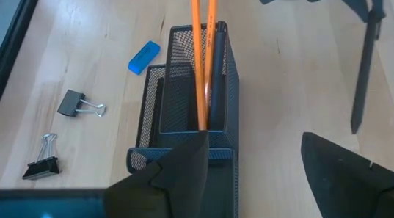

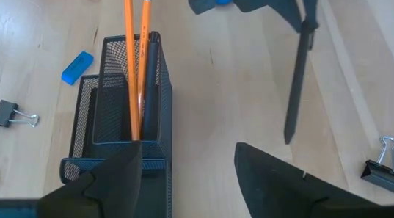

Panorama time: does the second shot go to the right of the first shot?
yes
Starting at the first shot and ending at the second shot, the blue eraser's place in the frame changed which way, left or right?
left
